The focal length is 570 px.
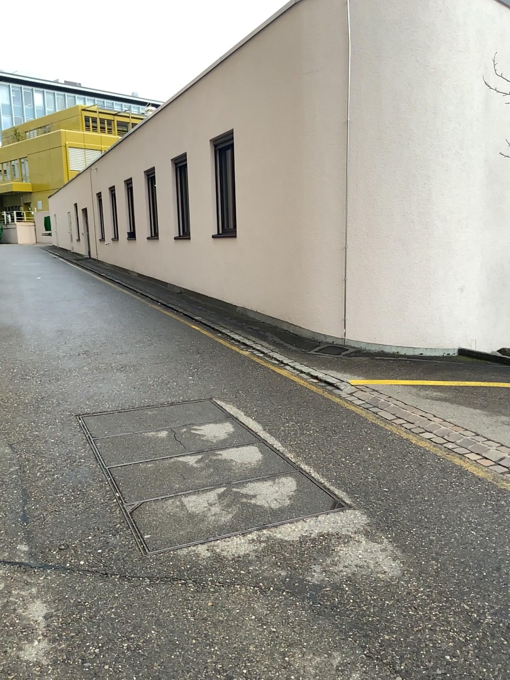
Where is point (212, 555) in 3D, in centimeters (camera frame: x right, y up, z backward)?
(-20, -107, -272)

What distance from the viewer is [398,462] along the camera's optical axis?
382cm

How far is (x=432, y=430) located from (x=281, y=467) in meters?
1.40

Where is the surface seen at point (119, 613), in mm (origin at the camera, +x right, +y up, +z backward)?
(-546, -1142, -2299)

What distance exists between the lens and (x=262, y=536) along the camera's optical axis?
2.90 m

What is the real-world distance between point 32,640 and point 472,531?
213cm

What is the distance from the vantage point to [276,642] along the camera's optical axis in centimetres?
215

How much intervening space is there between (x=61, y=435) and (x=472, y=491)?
2878mm

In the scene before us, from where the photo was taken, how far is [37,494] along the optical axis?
3297 mm

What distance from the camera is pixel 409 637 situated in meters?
2.19

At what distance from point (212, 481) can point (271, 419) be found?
1237 mm

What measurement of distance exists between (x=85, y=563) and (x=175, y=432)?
172cm

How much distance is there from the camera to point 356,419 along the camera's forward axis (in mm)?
4703

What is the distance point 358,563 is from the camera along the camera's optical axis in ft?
8.75

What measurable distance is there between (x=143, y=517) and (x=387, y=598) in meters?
1.34

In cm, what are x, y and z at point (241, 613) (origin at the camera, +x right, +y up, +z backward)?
(-5, -114, -230)

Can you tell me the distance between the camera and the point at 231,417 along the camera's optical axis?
4.72m

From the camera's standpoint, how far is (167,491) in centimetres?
338
